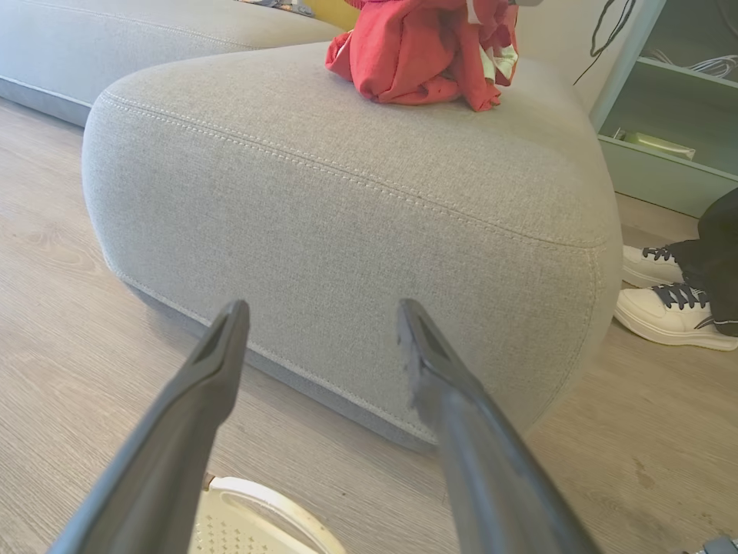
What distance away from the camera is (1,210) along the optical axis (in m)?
0.673

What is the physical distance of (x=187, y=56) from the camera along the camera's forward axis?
2.377ft

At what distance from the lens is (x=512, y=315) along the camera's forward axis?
0.286m

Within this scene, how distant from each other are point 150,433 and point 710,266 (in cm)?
97.2

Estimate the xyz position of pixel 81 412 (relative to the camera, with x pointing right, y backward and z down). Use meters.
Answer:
(-0.348, -0.425, 0.165)

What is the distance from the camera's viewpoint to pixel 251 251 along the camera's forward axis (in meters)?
0.342

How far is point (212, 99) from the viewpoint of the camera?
1.107ft

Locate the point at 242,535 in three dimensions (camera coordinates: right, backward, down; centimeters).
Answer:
(-9.9, -28.8, 20.3)

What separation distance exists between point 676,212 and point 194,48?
1.633 meters

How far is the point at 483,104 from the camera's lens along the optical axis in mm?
393

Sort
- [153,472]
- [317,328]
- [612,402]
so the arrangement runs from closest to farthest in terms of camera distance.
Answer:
[153,472]
[317,328]
[612,402]

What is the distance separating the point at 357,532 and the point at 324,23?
1.136 m

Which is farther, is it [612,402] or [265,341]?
[612,402]

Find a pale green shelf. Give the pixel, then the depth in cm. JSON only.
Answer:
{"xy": [682, 108], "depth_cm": 130.4}

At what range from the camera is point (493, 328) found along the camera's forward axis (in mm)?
292

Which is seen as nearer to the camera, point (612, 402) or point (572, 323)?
point (572, 323)

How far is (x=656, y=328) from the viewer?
769 mm

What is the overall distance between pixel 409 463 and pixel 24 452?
1.451ft
